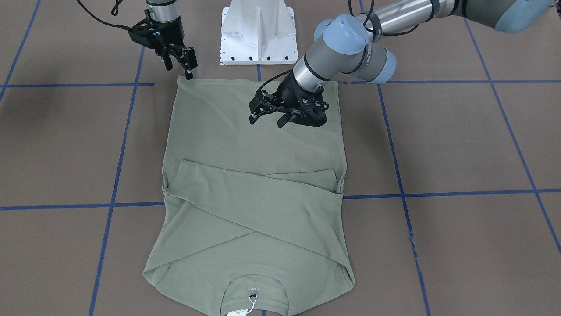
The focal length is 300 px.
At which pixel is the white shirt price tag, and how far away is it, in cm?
(239, 312), 71.5 cm
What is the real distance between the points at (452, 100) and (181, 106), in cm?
88.7
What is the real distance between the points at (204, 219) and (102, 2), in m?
0.93
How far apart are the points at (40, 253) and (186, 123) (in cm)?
49.1
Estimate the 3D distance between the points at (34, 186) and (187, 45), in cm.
63.1
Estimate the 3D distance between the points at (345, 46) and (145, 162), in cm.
63.4
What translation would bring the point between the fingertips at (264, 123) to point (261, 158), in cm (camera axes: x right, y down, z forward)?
-1.5, 9.1, 10.4
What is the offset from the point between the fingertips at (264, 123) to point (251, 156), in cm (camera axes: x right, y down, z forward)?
-4.5, 8.5, 10.3
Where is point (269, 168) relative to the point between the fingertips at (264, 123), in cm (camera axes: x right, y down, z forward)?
0.9, 12.0, 9.4
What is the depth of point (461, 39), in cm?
112.7
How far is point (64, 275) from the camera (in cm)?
73.3
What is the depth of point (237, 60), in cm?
101.7
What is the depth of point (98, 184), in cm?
83.4
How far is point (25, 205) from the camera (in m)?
0.80
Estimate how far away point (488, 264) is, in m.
0.78
